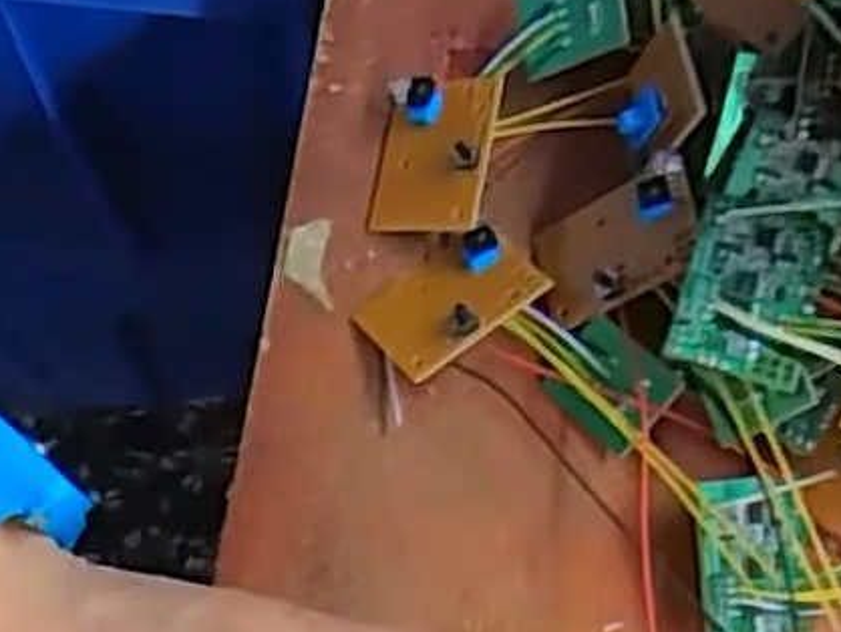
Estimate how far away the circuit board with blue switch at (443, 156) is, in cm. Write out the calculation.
Edges: (450, 79), (419, 235)
Real span ≈ 4.3 cm
Span in pixels = sqrt((450 - 419)^2 + (235 - 79)^2) = 159 px
Focal length ≈ 1280 px
Depth = focal length * real span / span in pixels = 1280 * 4.3 / 159 = 34.6 cm
